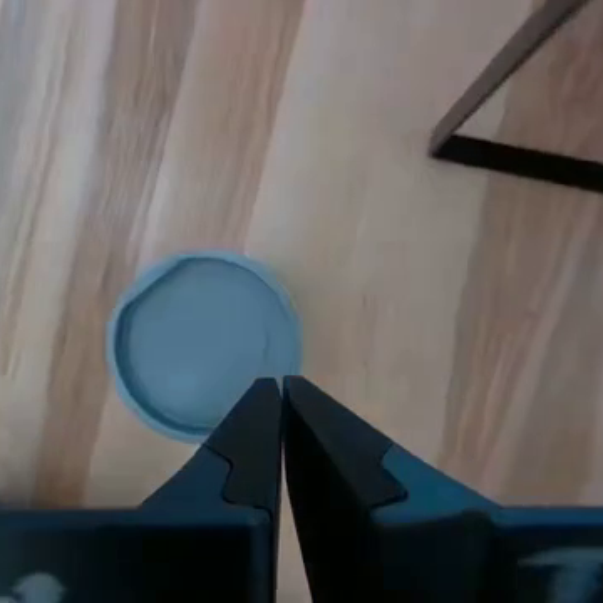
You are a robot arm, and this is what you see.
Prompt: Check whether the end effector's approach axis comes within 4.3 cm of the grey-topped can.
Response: Yes.

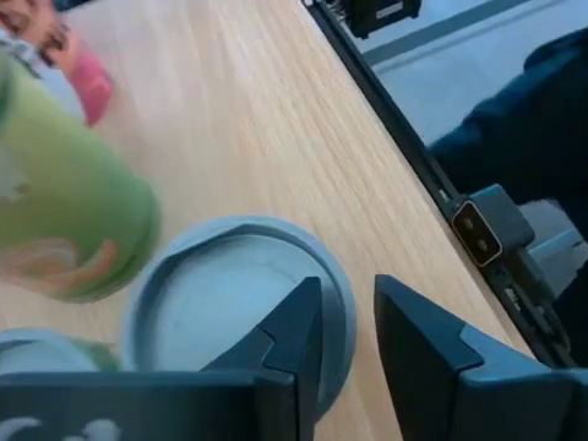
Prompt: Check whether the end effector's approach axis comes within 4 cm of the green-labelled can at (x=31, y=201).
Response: No.

